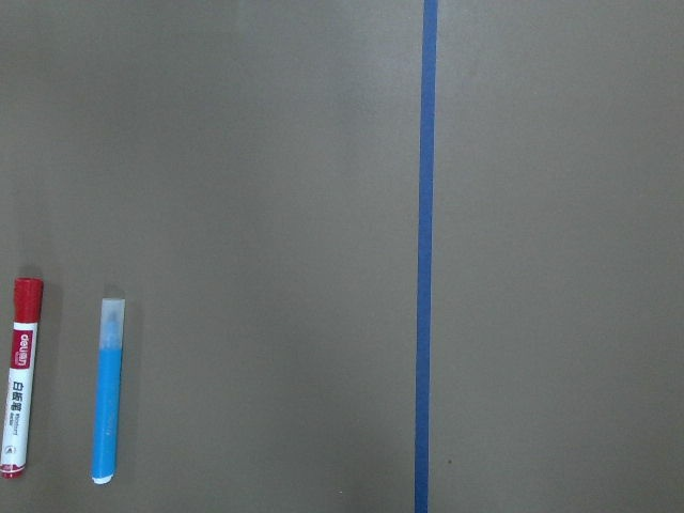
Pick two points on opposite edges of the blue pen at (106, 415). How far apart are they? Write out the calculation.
Real size ≈ 13.3 cm
Edges: (102, 484), (113, 298)
Size in pixels = √((113 − 102)² + (484 − 298)²) = 186 px
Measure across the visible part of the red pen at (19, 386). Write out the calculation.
Real size ≈ 14.3 cm
Edges: (12, 477), (29, 278)
Size in pixels = √((29 − 12)² + (477 − 278)²) = 200 px
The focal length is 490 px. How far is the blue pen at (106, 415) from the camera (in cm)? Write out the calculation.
Distance = focal length × real size / size in pixels = 490 × 13.3 / 186 = 35.0 cm
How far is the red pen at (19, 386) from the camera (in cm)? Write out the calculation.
Distance = focal length × real size / size in pixels = 490 × 14.3 / 200 = 35.0 cm
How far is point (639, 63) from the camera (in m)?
0.361
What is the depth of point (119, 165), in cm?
35.9
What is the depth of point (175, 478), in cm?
36.4
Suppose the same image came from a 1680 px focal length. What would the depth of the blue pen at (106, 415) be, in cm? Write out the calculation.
Distance = focal length × real size / size in pixels = 1680 × 13.3 / 186 = 120.1 cm
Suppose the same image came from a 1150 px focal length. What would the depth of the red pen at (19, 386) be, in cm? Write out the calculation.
Distance = focal length × real size / size in pixels = 1150 × 14.3 / 200 = 82.2 cm
